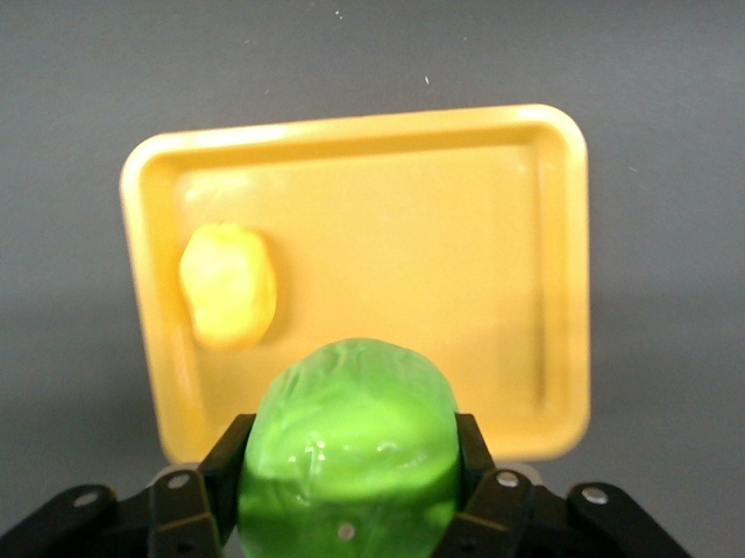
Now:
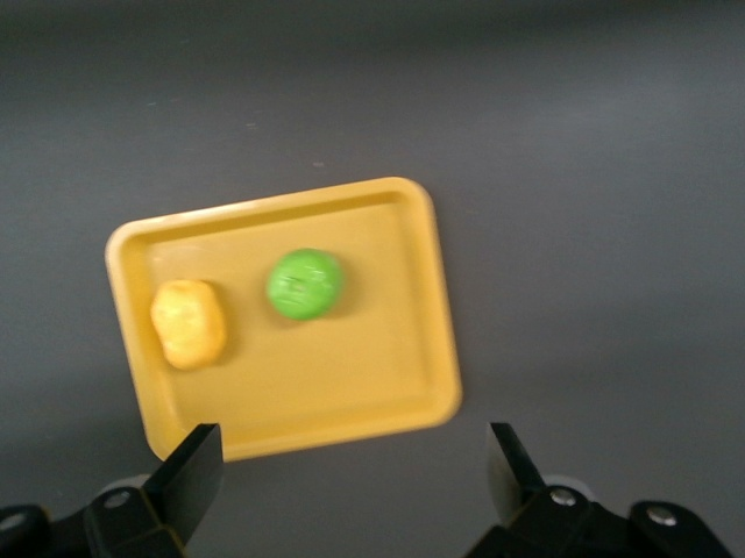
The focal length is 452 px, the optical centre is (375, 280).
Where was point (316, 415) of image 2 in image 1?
hidden
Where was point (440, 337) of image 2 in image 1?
[575, 340]
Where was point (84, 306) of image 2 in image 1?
[89, 249]
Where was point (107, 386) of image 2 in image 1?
[114, 358]
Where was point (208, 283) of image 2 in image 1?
[260, 233]
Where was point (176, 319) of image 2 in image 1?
[212, 279]
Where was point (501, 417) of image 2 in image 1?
[631, 452]
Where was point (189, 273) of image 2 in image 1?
[232, 217]
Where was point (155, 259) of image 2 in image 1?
[189, 193]
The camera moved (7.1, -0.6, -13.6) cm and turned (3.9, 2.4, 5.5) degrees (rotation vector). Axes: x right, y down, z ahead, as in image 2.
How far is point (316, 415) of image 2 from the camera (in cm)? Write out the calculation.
Same point in image 1: hidden, so can't triangulate
Estimated depth ≈ 50.1 cm
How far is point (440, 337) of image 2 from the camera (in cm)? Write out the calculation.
Same point in image 1: (575, 340)
Lens distortion: small
Without the rotation = (575, 340) rotated by (-3.9, -2.4, -5.5) degrees = (561, 352)
Parallax in x = 561 − 440 = 121 px
Pixels from centre = 561 − 375 = 186 px
Depth = (focal length × move right − pixels from centre × move ahead) ÷ parallax = (452 × 7.1 − 186 × (-13.6)) ÷ 121 = (3209.2 − (-2529.6)) ÷ 121 = 5738.8 ÷ 121 = 47.4 cm
